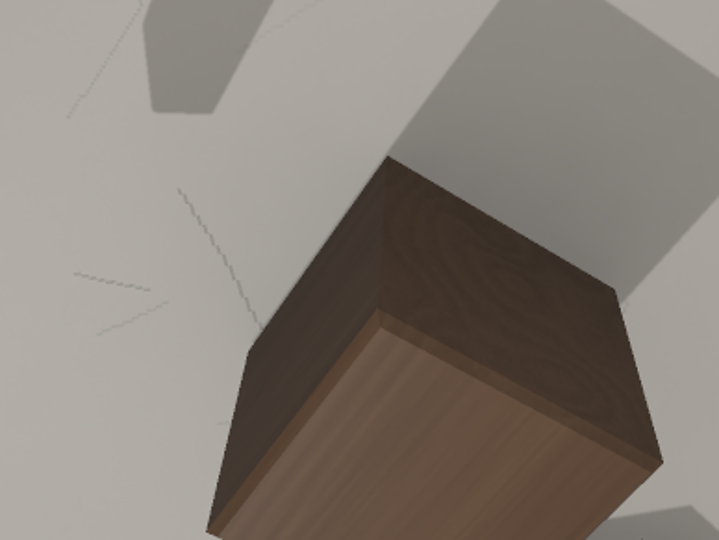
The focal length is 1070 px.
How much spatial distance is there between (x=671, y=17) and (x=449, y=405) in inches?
2.30

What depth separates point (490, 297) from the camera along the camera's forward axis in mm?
132

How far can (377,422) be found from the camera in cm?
12.2

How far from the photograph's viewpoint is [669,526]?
18.3 centimetres

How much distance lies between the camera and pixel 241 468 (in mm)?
134

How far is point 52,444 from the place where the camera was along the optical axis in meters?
0.180

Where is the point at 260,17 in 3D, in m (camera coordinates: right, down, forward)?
(-0.013, -0.033, 0.139)

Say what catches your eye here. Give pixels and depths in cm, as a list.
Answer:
- block (432, 403): 12.1 cm

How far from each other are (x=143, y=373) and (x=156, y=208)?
0.030 metres

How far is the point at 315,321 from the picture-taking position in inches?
5.40

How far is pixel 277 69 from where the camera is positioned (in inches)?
5.63

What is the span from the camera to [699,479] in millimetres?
177

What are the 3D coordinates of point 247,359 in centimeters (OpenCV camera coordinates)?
(-1.7, 1.3, 16.4)

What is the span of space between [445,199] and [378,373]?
37 millimetres

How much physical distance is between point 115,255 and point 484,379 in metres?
0.066
